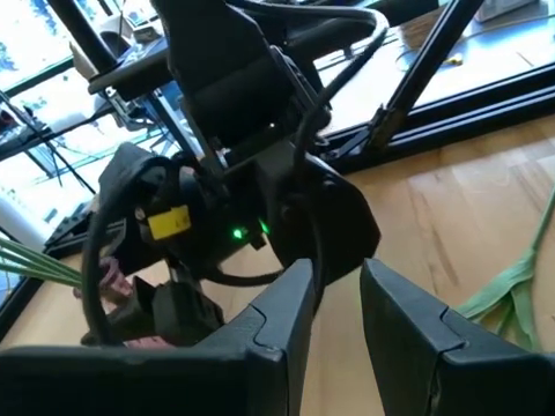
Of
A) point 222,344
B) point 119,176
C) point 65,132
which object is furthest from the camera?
point 65,132

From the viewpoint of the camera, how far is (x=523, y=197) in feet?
1.01

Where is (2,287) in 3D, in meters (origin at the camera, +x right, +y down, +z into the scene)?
(-1.833, 0.531, 2.606)

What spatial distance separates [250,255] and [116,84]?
0.61 m

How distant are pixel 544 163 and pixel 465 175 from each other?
68mm

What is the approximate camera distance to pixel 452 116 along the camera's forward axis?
430mm

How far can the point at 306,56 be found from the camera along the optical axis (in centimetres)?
75.0

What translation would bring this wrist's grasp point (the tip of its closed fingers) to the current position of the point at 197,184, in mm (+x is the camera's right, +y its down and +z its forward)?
(-68, -35, 133)

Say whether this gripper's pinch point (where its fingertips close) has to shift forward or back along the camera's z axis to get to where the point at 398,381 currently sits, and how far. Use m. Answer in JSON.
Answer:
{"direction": "back", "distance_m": 0.036}

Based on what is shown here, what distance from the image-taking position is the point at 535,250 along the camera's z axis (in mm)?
267

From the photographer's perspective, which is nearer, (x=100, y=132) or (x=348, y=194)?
(x=348, y=194)

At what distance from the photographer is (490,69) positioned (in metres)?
0.48

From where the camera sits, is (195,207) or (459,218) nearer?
(195,207)

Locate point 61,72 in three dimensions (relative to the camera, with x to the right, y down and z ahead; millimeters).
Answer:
(-1718, -1086, 3100)

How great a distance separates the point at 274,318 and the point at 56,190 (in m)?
3.80

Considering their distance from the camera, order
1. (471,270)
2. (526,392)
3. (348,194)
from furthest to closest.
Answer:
1. (471,270)
2. (348,194)
3. (526,392)

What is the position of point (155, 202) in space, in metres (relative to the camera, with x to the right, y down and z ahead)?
(-0.073, -0.003, 0.231)

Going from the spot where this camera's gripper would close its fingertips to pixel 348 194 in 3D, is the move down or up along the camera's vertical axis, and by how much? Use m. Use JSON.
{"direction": "up", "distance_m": 0.027}

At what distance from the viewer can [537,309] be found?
0.24 m

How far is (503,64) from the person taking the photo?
1.586ft

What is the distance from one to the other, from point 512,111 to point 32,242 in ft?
7.15

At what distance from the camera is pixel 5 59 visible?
304.3 cm

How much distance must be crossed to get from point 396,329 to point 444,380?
0.064ft

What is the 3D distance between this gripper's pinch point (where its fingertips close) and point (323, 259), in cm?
9.5

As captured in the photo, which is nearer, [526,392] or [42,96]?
[526,392]

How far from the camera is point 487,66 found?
49.3cm

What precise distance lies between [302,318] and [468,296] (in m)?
0.24
